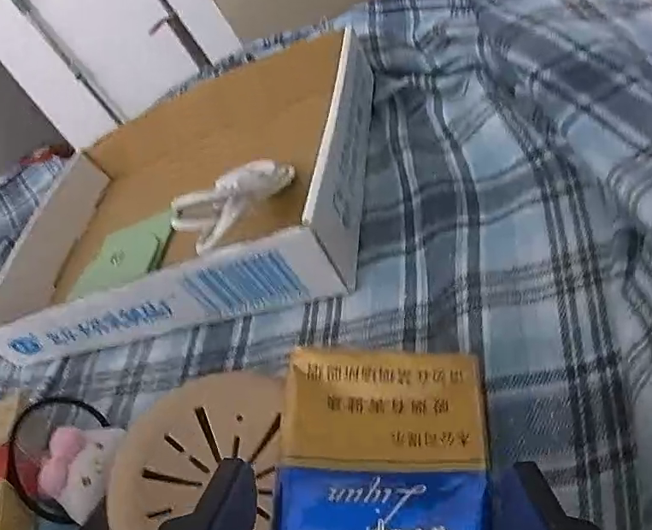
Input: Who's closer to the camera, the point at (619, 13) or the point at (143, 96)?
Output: the point at (619, 13)
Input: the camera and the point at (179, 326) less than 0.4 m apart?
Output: yes
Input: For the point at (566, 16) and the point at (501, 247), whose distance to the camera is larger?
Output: the point at (566, 16)
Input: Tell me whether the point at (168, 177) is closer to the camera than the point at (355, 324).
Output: no
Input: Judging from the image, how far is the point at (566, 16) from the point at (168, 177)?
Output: 0.272 m
